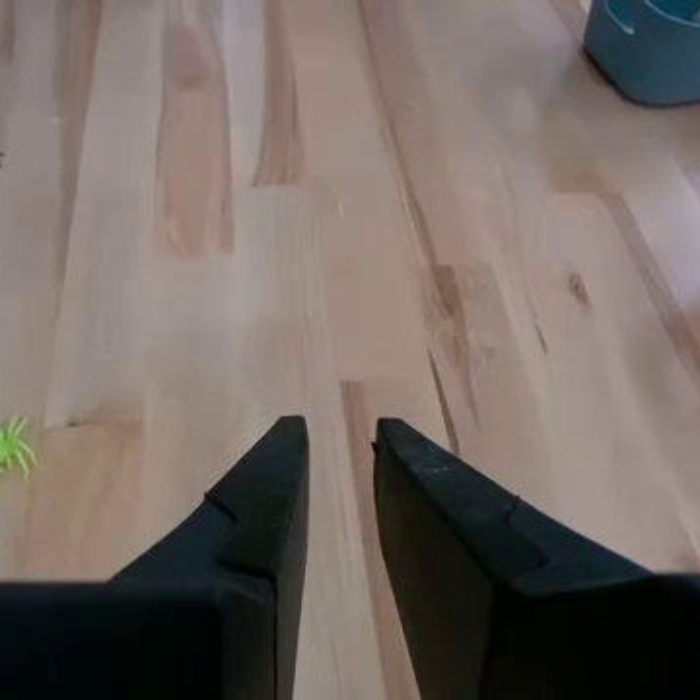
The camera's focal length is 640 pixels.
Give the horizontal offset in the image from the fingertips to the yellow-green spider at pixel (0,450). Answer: 0.134 m left
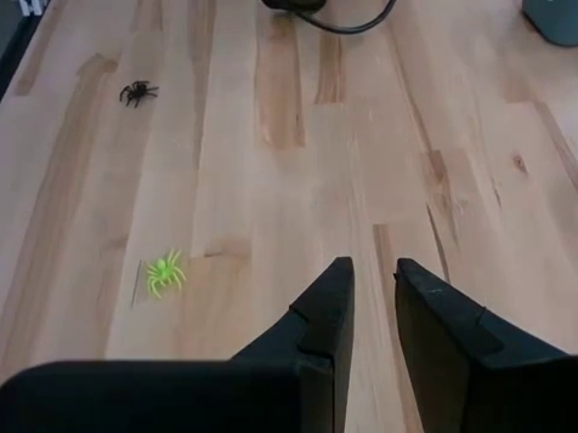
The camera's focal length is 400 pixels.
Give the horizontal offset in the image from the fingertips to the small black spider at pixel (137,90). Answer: 0.202 m left
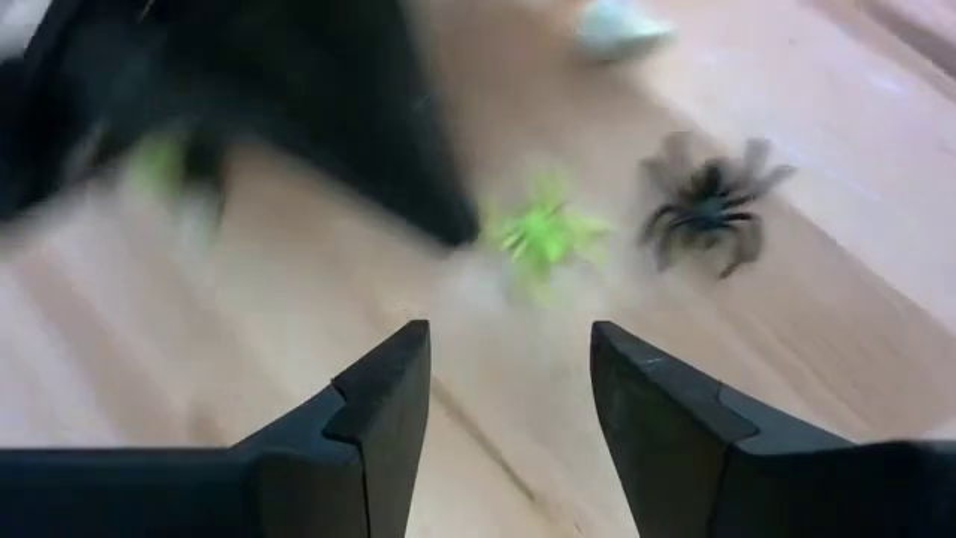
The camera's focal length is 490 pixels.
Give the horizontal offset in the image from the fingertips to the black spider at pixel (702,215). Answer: 0.041 m right
